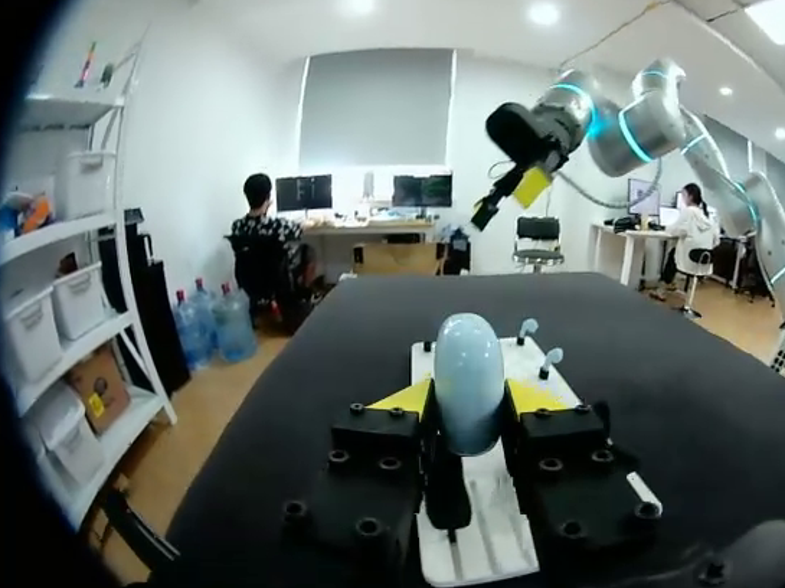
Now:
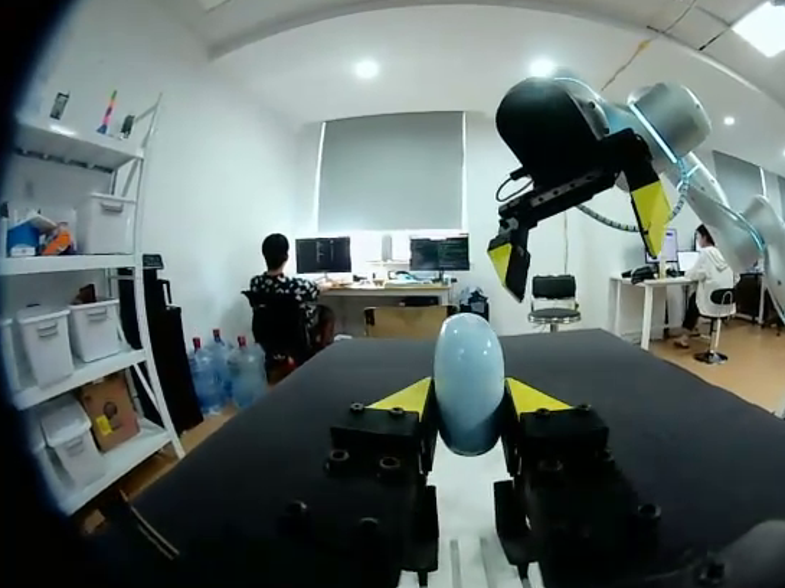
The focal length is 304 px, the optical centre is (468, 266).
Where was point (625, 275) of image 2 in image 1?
[607, 224]
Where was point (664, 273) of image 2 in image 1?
[646, 225]
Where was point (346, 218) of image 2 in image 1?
[327, 152]
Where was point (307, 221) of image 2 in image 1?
[287, 156]
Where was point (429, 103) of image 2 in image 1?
[420, 39]
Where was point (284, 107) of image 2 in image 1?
[267, 44]
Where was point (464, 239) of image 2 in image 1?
[448, 177]
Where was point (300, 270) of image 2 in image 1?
[280, 208]
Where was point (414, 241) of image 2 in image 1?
[397, 178]
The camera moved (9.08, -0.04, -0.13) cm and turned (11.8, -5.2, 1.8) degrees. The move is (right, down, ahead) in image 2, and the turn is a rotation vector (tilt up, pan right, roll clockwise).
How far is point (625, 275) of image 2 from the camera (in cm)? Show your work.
Match in image 1: (607, 224)
Lens distortion: too large to triangulate
Depth by eye ~ 241.2 cm
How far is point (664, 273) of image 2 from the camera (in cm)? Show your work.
Match in image 1: (646, 225)
Lens distortion: too large to triangulate
Depth by eye ~ 219.8 cm
